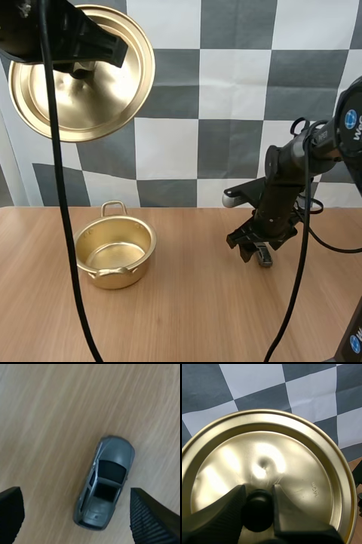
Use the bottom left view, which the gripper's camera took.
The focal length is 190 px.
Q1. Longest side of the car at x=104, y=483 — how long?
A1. 68 mm

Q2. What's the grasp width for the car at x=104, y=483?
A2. 25 mm

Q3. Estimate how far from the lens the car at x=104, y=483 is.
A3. 132 mm

